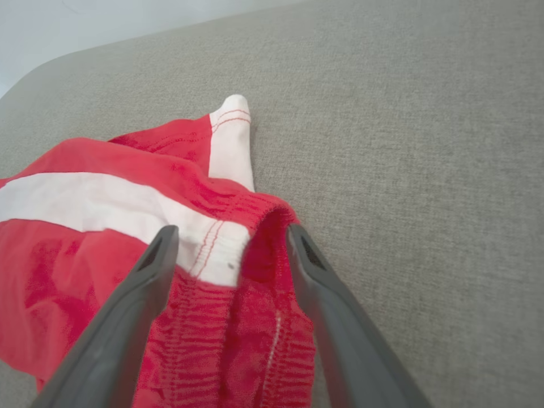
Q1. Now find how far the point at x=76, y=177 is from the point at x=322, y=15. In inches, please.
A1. Around 8.2 inches.

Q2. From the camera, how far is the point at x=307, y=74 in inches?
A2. The depth is 7.0 inches.

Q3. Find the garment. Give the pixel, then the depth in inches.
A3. x=105, y=226, 4.9 inches

